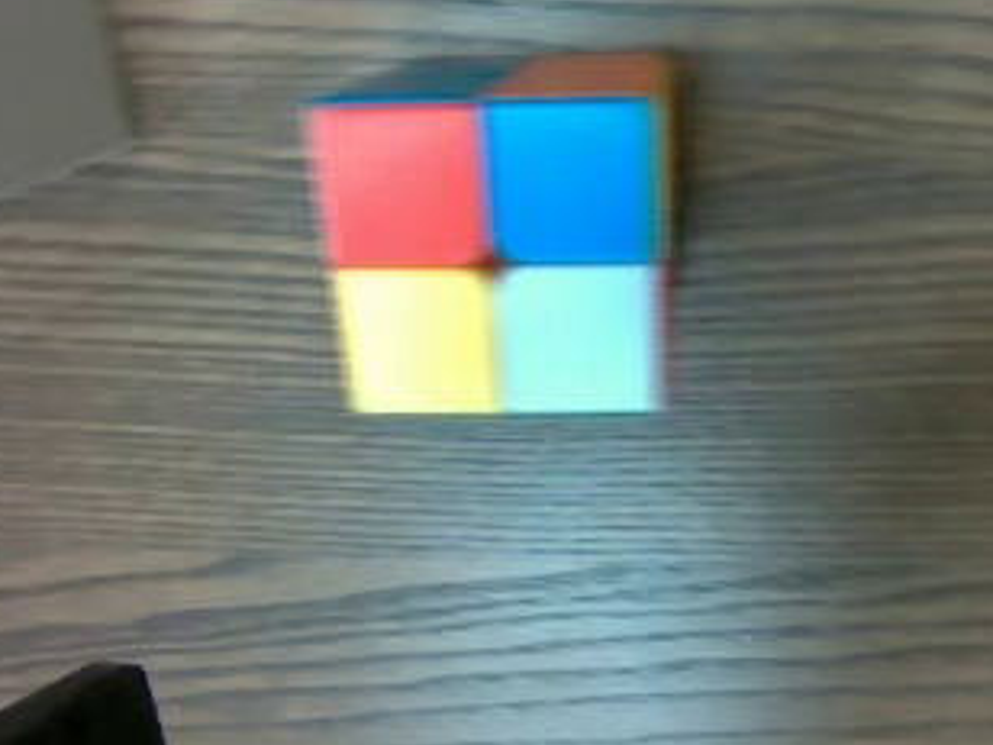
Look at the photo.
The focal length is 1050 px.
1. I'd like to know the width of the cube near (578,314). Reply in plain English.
2.5 centimeters wide.
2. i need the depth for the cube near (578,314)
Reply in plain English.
Estimated at 15.8 centimeters.
